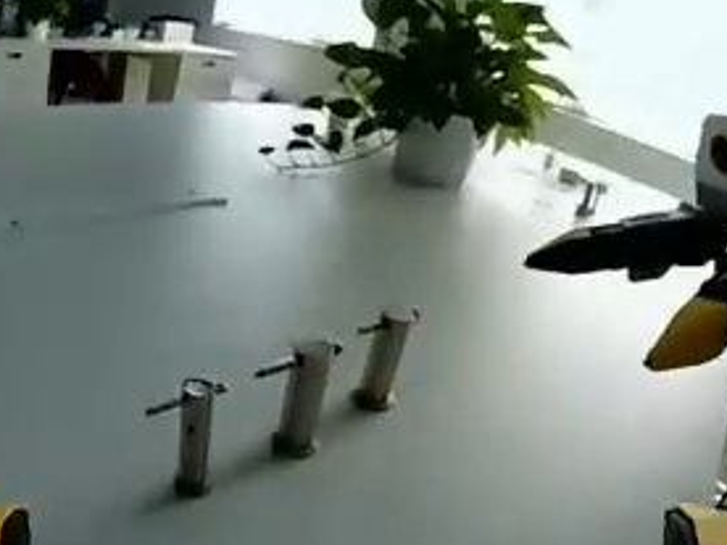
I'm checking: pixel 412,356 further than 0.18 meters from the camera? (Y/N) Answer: Y
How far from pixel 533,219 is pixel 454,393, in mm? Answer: Around 585 millimeters
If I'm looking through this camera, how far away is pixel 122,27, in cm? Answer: Around 341.8 centimeters
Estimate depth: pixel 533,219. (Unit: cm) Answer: Around 89.6 centimeters
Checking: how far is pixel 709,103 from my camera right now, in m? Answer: Around 2.001 meters
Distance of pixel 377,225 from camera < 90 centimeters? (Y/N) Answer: Y
